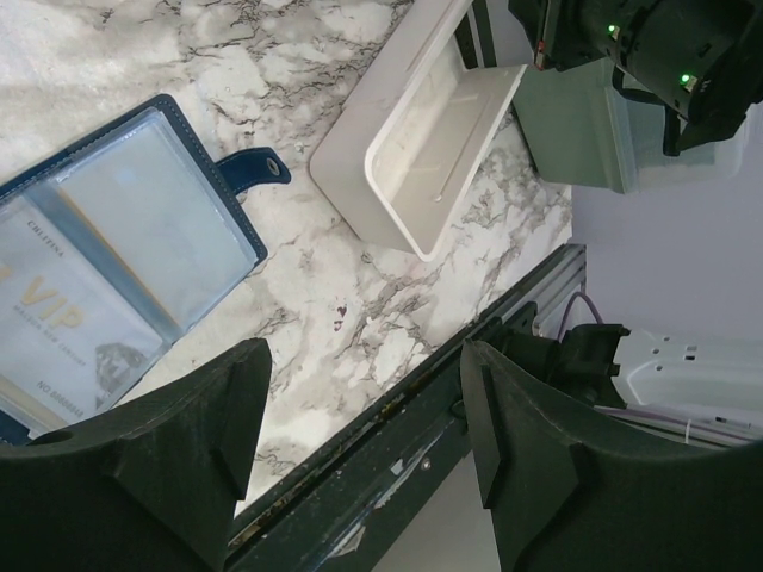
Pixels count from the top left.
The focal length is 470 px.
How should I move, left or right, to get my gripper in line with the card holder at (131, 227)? left
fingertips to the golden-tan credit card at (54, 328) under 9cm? nope
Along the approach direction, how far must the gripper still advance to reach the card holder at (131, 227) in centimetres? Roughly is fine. approx. 8cm
